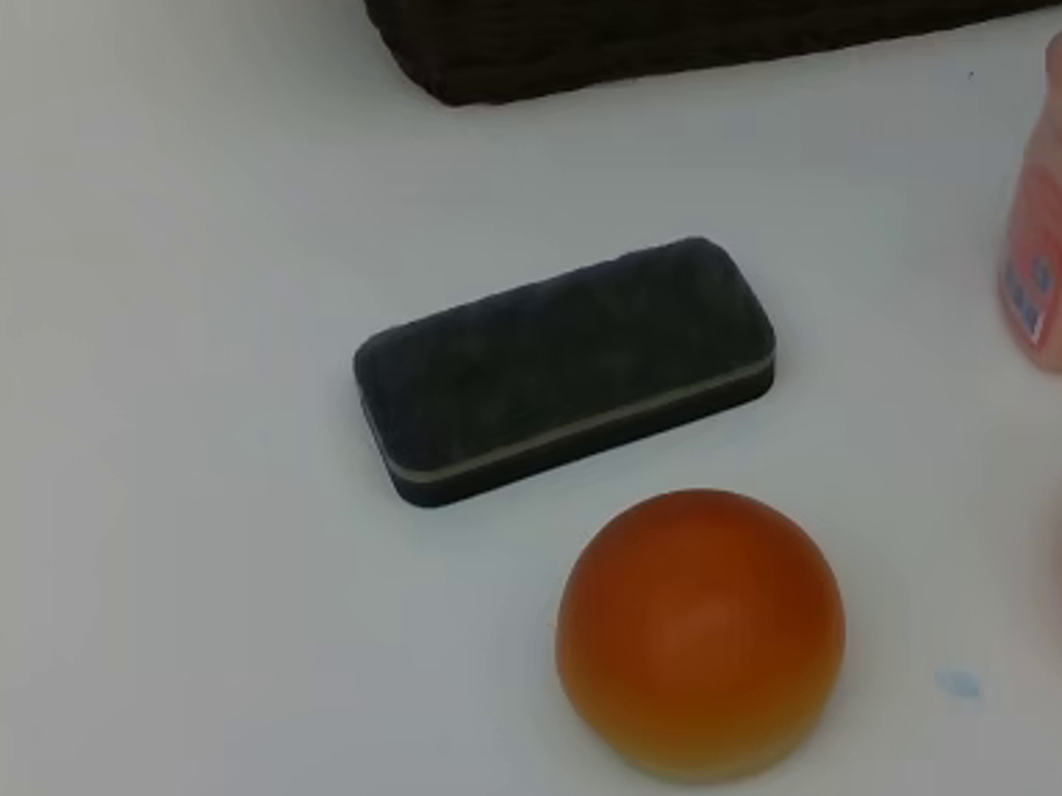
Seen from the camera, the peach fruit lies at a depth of 338 mm.
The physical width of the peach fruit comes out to 61 mm.
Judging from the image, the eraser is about 104 mm long.
